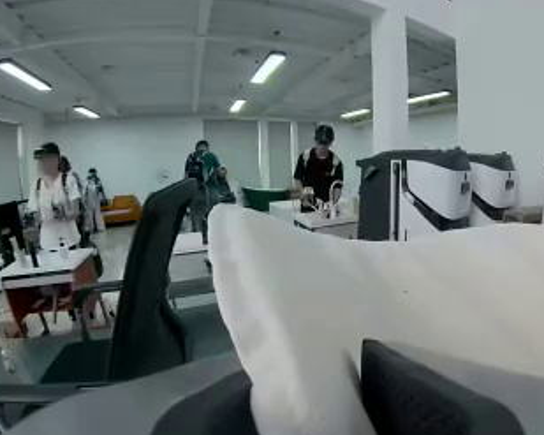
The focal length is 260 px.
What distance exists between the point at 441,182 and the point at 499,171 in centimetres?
72.2

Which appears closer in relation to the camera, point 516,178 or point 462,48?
point 516,178

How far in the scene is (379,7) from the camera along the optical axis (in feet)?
5.83

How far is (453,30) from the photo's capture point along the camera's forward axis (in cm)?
201.2

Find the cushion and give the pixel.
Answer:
(467, 300)

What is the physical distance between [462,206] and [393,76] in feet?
4.25

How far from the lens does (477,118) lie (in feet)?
6.53

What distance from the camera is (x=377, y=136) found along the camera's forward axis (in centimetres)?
216.5

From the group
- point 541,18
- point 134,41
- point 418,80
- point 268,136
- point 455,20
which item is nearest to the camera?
point 541,18

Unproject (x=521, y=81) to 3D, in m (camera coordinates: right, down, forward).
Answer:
(2.054, -1.179, 1.478)

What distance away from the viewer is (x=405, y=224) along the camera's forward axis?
1451 millimetres

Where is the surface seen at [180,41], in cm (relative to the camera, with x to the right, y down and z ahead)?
(-122.5, -216.9, 299.7)

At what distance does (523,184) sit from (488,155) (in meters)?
0.55

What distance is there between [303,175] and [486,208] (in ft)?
5.31

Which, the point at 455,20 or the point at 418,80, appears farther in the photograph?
the point at 418,80

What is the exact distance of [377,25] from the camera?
6.360ft

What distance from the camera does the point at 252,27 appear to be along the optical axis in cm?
275.5

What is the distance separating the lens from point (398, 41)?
187.7 cm
